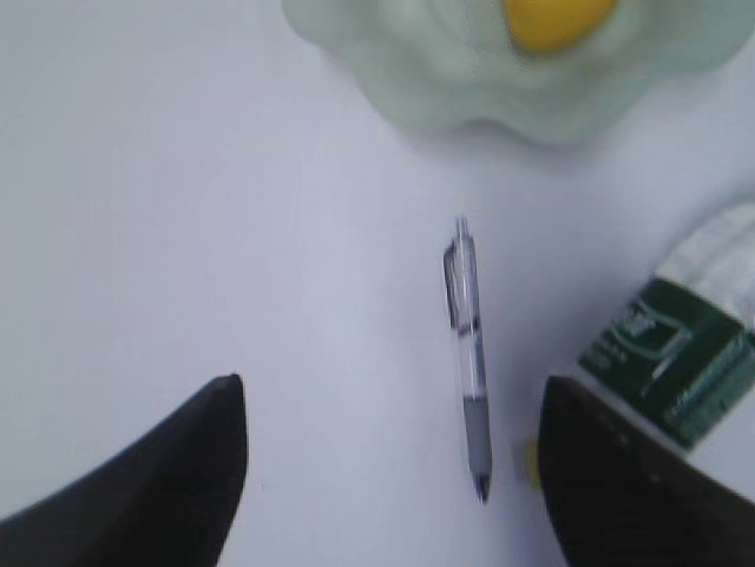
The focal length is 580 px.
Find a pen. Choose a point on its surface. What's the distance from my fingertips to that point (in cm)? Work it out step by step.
Where the fingertips would meet: at (388, 415), depth ≈ 12.0 cm
Pen: at (460, 265), depth ≈ 28.9 cm
Ahead = object depth − fingertip depth = 28.9 − 12.0 = 16.9 cm
Right of the fingertips ≈ 3.9 cm
Down from the fingertips ≈ -3.1 cm
Straight-line distance = √(ahead² + right² + down²) = √(16.9² + 3.9² + (-3.1)²) = 17.6 cm
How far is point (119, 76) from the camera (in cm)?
32.5
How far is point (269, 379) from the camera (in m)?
0.313
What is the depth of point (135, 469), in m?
0.082
